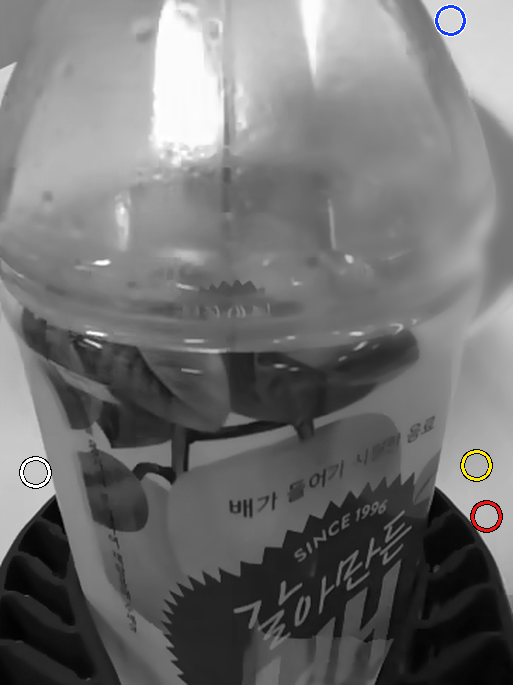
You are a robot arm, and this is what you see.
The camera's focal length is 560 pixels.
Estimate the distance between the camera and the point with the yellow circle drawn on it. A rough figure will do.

18 inches

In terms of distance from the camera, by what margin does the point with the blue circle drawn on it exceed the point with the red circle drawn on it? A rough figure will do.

9 inches

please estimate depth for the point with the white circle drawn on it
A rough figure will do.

19 inches

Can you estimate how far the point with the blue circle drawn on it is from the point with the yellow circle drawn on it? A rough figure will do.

21 inches

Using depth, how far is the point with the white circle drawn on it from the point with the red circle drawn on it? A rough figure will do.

15 inches

